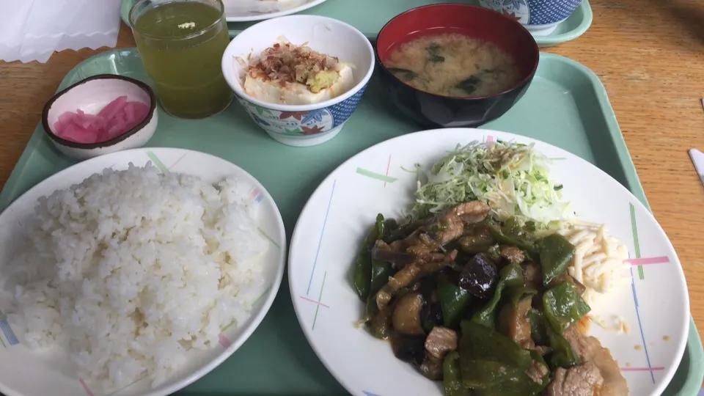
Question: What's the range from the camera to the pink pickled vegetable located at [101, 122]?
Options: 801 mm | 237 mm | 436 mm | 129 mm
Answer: 436 mm

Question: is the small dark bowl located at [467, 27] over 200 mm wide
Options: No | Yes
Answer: No

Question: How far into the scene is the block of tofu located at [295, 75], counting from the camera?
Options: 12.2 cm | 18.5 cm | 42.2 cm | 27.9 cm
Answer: 42.2 cm

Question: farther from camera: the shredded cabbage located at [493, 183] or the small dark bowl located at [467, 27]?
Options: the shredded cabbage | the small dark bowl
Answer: the small dark bowl

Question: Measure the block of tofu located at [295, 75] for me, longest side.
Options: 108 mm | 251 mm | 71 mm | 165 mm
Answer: 71 mm

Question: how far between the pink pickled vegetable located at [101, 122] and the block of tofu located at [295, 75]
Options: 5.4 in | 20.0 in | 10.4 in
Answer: 5.4 in

